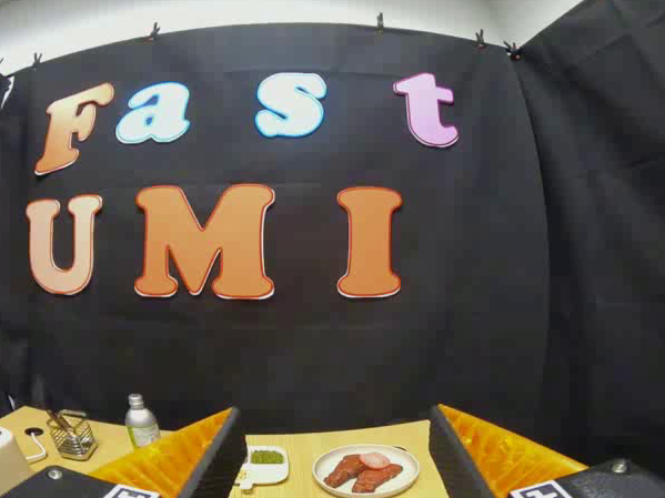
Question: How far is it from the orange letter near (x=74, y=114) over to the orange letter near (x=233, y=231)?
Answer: 722 mm

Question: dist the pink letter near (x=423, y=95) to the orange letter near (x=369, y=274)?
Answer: 613 mm

